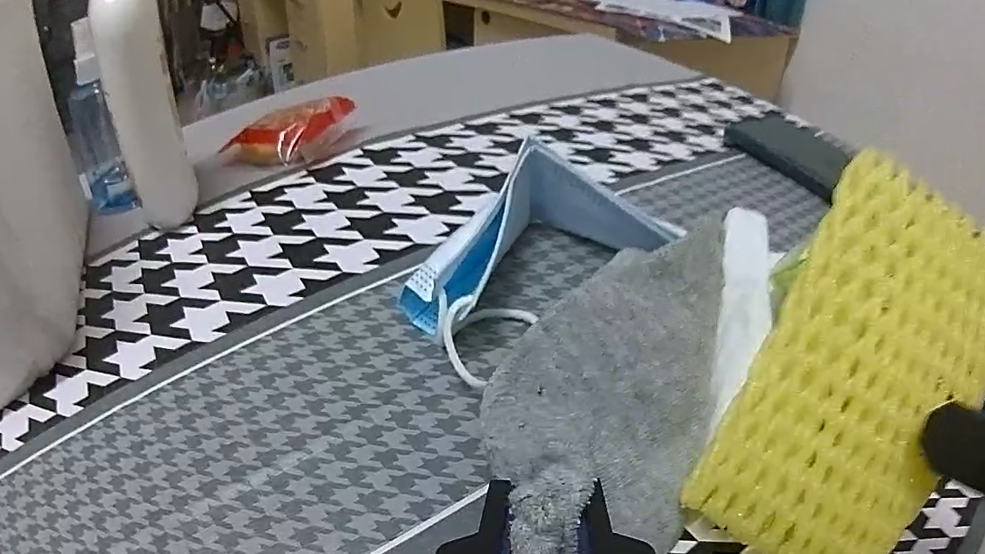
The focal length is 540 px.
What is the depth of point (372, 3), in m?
0.979
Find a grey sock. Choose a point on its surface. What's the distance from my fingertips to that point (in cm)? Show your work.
Where the fingertips would meet: at (540, 497), depth ~ 13.1 cm
Grey sock: at (609, 360), depth ~ 13.9 cm
Ahead = object depth - fingertip depth = 13.9 - 13.1 = 0.8 cm
Right of the fingertips ~ 1.8 cm
Down from the fingertips ~ -3.4 cm
Total distance = sqrt(ahead**2 + right**2 + down**2) = sqrt(0.8**2 + 1.8**2 + (-3.4)**2) = 3.9 cm
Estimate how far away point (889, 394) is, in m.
0.117
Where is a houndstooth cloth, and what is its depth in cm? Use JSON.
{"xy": [206, 439], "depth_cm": 15.7}
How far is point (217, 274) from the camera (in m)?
0.215
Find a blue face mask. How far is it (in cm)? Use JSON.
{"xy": [504, 237], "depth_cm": 19.2}
